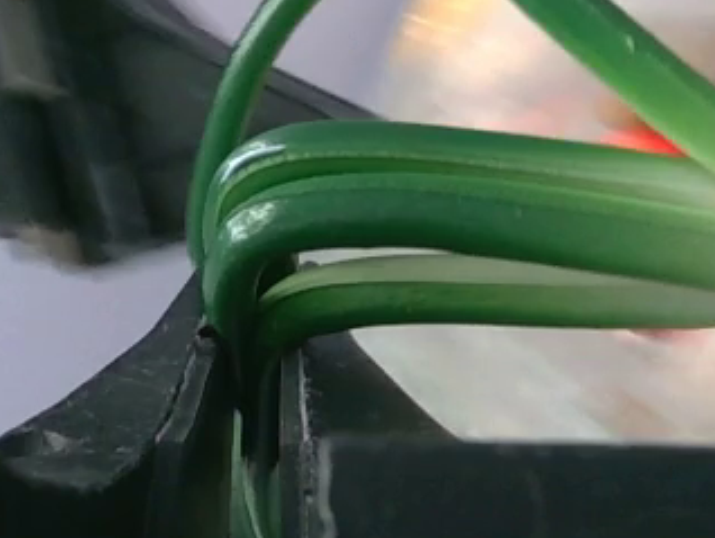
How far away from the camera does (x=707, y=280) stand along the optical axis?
0.093 meters

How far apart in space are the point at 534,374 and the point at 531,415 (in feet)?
0.069

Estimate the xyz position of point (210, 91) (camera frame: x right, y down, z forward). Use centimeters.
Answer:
(-4.0, -4.8, 23.2)

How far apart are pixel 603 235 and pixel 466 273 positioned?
0.017 m

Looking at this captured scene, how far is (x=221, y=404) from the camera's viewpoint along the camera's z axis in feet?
0.286

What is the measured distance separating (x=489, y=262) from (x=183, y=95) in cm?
15.0

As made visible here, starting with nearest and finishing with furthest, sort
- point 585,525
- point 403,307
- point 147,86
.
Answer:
1. point 585,525
2. point 403,307
3. point 147,86

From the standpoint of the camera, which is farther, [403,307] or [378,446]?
[403,307]

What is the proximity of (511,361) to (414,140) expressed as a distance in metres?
0.405

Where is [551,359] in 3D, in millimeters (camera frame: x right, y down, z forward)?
(98, 45, 466)

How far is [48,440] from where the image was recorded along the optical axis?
0.072 m

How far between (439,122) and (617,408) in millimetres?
262

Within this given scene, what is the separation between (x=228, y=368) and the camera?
0.339ft

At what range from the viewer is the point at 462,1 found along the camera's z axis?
25.23 inches

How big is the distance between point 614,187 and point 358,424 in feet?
0.127

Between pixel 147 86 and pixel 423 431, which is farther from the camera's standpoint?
pixel 147 86

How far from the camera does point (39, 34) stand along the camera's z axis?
8.74 inches

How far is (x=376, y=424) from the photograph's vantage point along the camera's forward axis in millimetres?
82

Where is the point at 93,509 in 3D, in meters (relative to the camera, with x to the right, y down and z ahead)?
(-0.013, 0.012, 0.045)

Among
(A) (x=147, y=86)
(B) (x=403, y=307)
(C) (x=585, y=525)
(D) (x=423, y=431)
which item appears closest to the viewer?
(C) (x=585, y=525)

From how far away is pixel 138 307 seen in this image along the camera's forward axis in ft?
2.678

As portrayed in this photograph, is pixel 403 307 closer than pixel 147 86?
Yes

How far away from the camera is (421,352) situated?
570 mm
